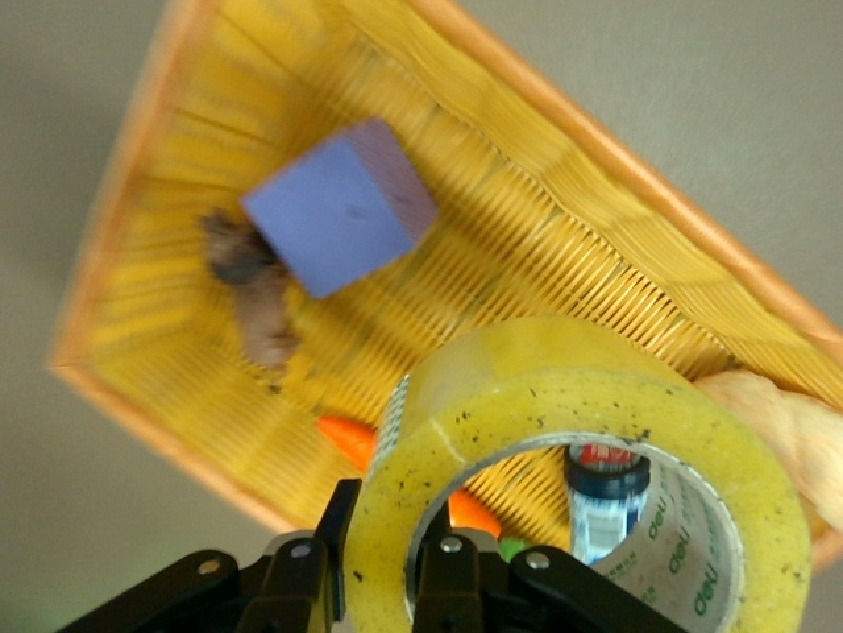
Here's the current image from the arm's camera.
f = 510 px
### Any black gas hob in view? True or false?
False

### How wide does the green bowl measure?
I can't tell, because I don't see any green bowl.

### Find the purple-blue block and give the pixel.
(336,205)

